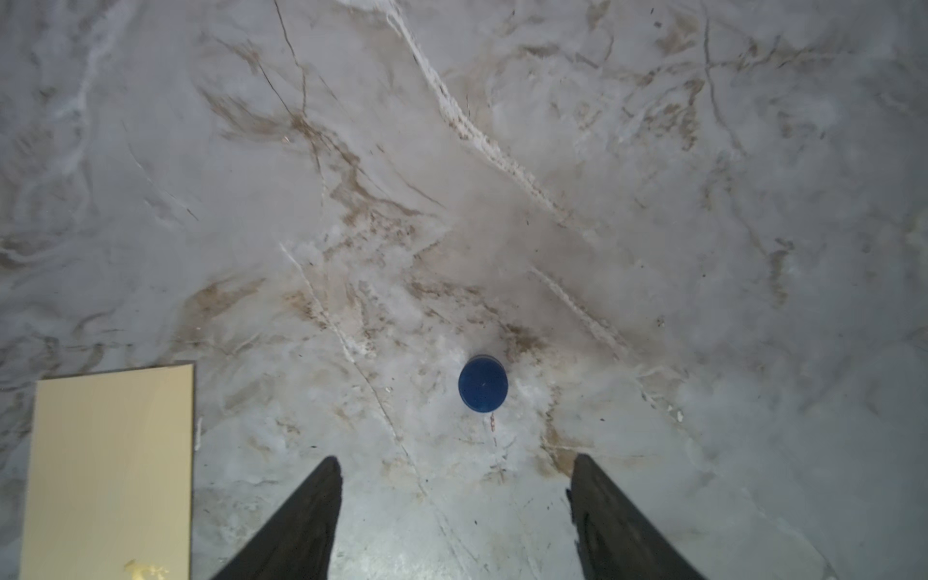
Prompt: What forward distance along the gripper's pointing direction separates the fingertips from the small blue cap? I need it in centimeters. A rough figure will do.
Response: 6

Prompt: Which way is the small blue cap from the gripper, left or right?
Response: right

